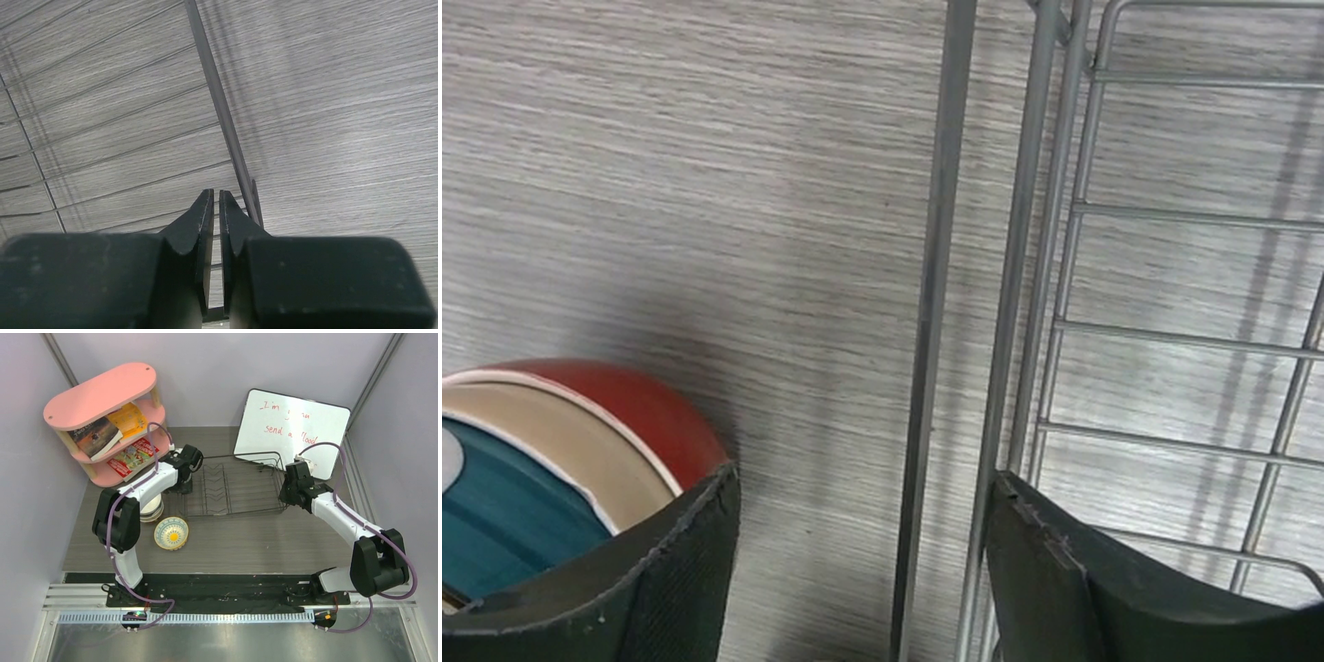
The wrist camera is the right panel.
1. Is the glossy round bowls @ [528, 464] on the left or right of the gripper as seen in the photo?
Left.
